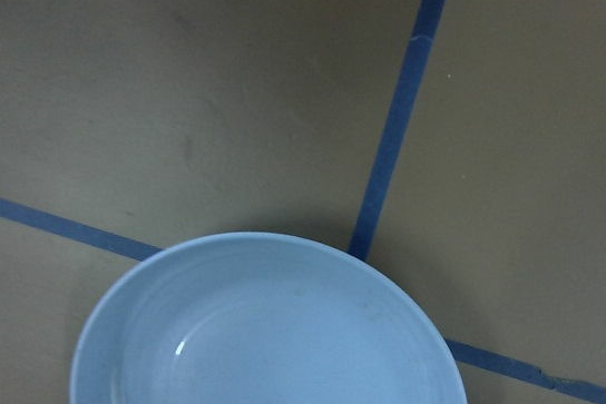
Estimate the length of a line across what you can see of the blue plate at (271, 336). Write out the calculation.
Real span ≈ 18.8 cm
Opposite edges: (71, 376), (459, 376)
Apparent span = 459 − 71 = 388 px
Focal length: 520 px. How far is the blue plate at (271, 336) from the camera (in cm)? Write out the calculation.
Depth = focal length × real span ÷ apparent span = 520 × 18.8 ÷ 388 = 25.2 cm
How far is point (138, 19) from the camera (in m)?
0.236
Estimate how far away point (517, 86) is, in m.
0.226
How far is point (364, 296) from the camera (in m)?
0.239
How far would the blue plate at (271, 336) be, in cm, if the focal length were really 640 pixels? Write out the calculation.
Depth = focal length × real span ÷ apparent span = 640 × 18.8 ÷ 388 = 31.0 cm
